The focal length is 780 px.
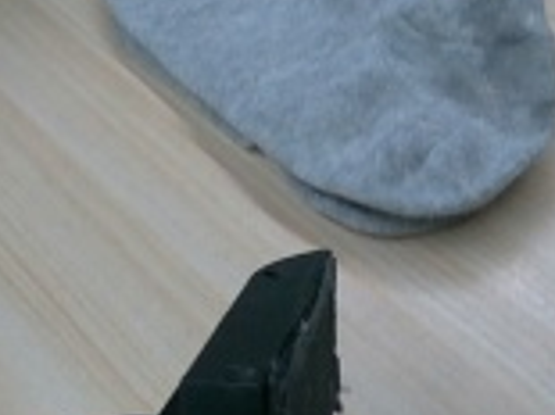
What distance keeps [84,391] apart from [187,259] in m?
0.039

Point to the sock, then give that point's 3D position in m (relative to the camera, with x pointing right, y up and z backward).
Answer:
(338, 30), at (0.017, 0.047, -0.214)

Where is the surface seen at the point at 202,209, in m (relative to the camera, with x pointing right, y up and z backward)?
(-0.018, -0.001, -0.208)

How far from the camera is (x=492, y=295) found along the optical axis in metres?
0.170

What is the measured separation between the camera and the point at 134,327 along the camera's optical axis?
0.192m

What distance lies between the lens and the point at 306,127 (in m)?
0.199

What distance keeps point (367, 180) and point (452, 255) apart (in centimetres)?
2.7

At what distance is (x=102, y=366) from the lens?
0.187 meters

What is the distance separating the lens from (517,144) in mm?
179

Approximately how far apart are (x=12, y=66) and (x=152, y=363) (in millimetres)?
120

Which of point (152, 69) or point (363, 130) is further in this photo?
point (152, 69)

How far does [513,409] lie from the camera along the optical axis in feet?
0.504

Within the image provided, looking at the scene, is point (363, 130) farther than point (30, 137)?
No

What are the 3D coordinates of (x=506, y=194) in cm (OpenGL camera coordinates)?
(5.6, 0.3, -18.5)

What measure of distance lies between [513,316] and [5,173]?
146mm

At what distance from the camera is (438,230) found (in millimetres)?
184

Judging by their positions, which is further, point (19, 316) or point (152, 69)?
point (152, 69)

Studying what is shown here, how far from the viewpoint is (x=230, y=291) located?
191mm
